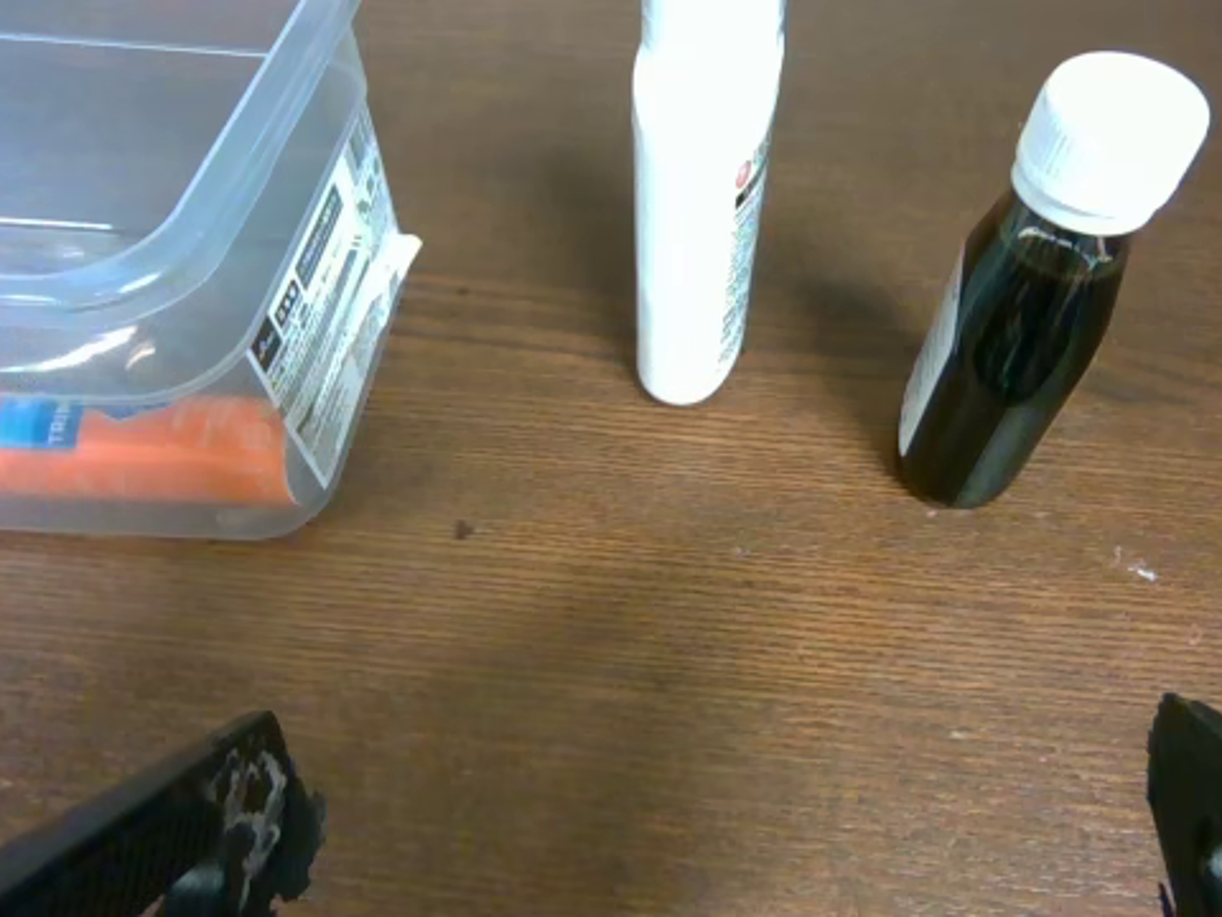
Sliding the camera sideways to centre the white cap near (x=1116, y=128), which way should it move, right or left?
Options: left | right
right
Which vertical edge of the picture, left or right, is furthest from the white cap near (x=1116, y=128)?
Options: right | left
left
